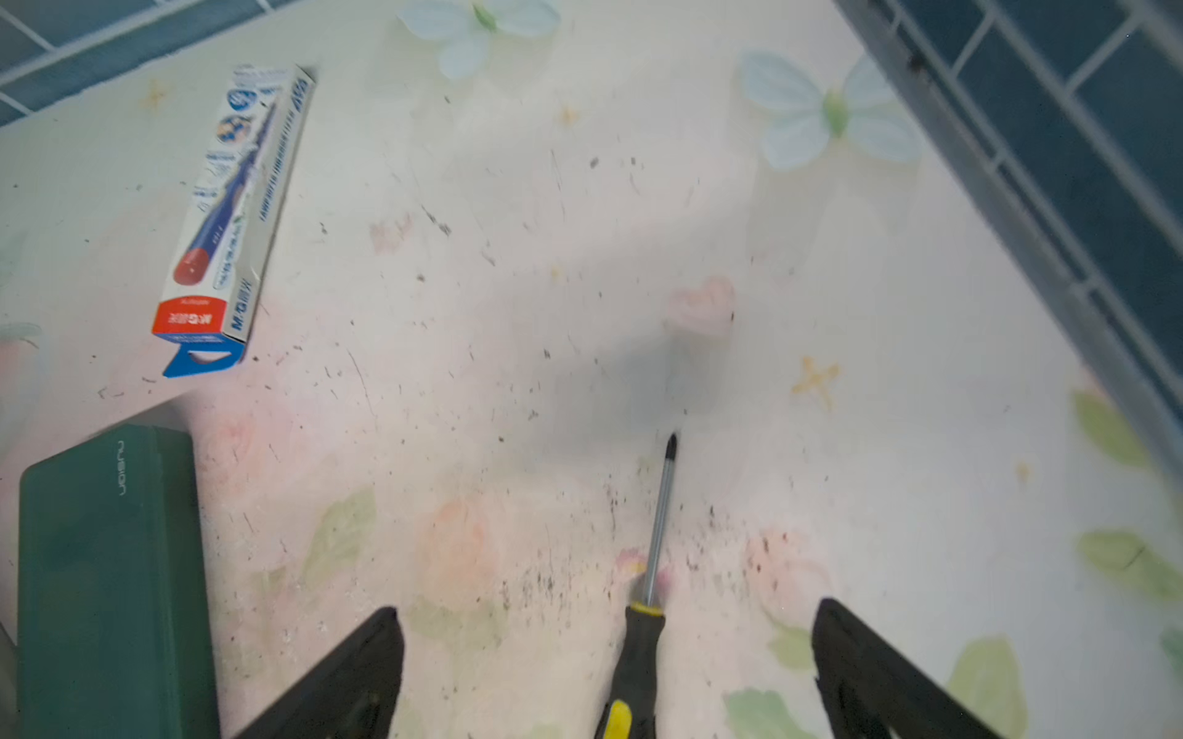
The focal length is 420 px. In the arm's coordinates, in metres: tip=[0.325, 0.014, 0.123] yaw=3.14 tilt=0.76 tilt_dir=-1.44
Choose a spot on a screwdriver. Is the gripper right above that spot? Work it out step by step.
Screwdriver: at (644, 638)
Spot straight below the gripper: (634, 564)
Gap right in the image: about 0.004 m
Gap up in the image: about -0.027 m
Image right, in the arm's axes = (cos(yaw), sin(yaw)) = (cos(3.14), sin(3.14)) = (-1.000, 0.002)
Image up, in the arm's axes = (-sin(yaw), cos(yaw)) = (-0.002, -1.000)
Move = gap right * image right + gap up * image up = 0.004 * (-1.000, 0.002) + (-0.027) * (-0.002, -1.000) = (-0.004, 0.027) m
New position = tip + move = (0.325, 0.014) + (-0.004, 0.027) = (0.321, 0.041) m
Length of the move = sqrt((-0.004)^2 + 0.027^2) = 0.027 m
Lined up (within 0.02 m)? 0.027 >= 0.02, so no
